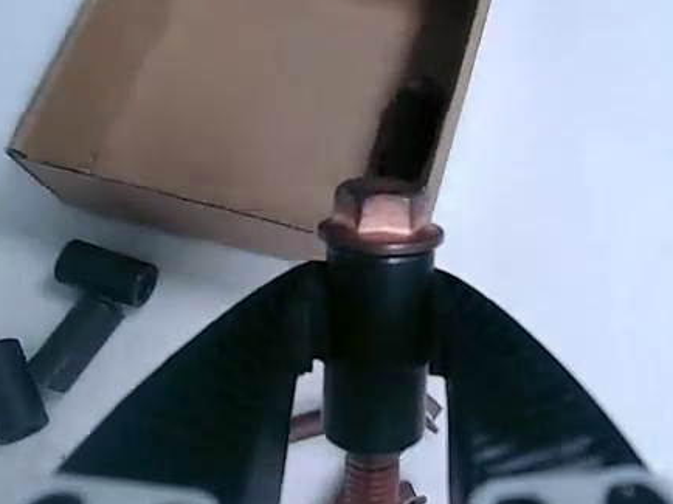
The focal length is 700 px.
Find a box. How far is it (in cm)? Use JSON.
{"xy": [269, 19], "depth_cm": 33.3}
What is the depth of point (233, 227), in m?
0.259
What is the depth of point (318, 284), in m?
0.129
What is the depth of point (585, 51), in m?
0.333
